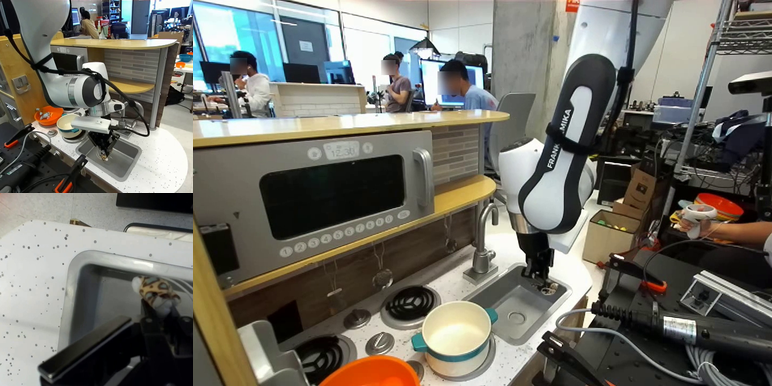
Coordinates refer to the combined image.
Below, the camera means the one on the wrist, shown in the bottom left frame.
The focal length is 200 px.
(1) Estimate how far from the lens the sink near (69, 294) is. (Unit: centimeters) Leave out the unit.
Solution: 23.5
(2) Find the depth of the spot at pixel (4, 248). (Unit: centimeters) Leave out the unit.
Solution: 25.5
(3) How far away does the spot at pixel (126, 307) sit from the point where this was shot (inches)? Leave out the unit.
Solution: 11.6
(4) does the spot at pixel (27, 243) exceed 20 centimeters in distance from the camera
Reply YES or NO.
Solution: YES
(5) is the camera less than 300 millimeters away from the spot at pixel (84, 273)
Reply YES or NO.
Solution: YES
